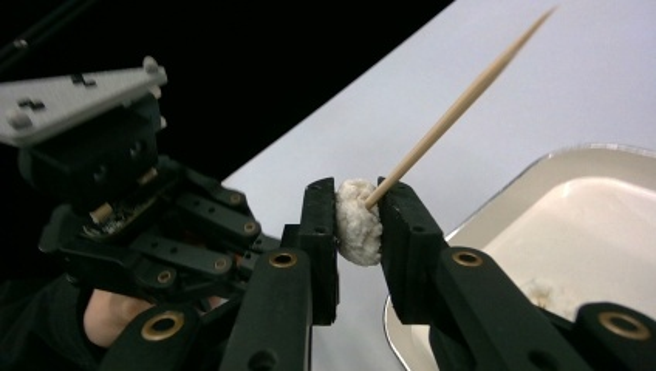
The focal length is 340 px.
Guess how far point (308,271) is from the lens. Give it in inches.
About 2.5 inches.

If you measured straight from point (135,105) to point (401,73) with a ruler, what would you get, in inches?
It comes to 14.2 inches.

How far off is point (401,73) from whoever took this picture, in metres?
It's roughly 0.437 metres from the lens.

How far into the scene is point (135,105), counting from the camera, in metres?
Estimated at 0.146 metres.

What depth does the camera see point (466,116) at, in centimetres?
It's 29.2 centimetres away.

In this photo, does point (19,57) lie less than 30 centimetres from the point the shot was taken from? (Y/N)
N.

